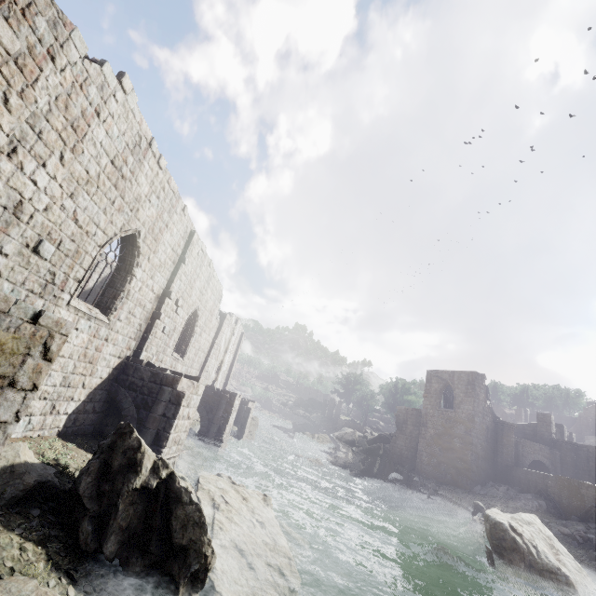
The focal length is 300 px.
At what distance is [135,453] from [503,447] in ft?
116

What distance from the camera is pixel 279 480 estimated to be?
2009 centimetres

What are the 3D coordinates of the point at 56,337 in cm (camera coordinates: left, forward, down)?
(417, 514, 68)

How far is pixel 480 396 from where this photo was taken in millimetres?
31062

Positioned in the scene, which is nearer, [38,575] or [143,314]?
[38,575]

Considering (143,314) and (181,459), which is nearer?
(143,314)

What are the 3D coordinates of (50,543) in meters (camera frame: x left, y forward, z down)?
(4.72, 5.69, 4.69)

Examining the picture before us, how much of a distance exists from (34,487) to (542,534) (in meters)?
21.9

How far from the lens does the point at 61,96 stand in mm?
6691

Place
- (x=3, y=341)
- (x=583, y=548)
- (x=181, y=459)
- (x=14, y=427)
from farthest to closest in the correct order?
(x=583, y=548) > (x=181, y=459) > (x=14, y=427) > (x=3, y=341)

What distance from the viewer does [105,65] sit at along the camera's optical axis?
7.53 m

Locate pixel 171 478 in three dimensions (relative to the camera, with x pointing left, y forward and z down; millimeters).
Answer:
(2946, 6957, 4207)

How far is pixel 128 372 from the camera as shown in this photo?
11867 mm

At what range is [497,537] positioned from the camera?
547 inches

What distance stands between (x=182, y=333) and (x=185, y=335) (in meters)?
0.73

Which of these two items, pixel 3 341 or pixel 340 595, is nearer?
pixel 3 341

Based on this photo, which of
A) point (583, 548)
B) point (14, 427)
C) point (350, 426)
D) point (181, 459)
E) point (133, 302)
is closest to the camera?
point (14, 427)

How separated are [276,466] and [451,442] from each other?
18.7 m

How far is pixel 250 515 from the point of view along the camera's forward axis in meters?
10.4

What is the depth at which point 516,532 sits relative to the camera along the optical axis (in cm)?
1391

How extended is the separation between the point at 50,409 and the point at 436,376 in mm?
35765

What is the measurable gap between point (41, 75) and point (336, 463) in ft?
120

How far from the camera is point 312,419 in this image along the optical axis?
214 ft
